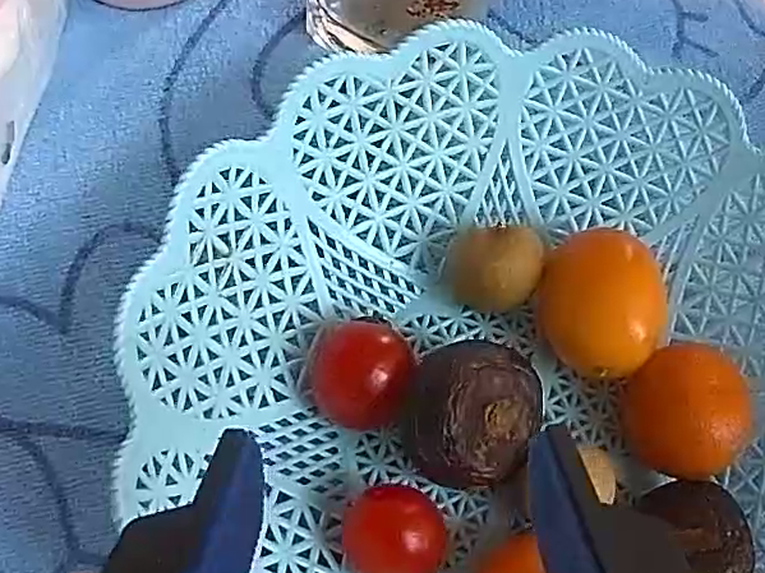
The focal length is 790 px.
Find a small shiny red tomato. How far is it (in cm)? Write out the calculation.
Pixel: (391, 536)
Edge pixels: (342, 535), (447, 535)
Size in the image = 447 - 342 = 105 px
Real size ≈ 2.6 cm
Depth = focal length · real size / size in the image = 790 · 2.6 / 105 = 19.6 cm
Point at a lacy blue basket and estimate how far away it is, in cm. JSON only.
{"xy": [321, 220], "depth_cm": 21.8}
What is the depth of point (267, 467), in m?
0.196
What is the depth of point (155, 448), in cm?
16.7
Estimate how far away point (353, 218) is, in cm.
22.4
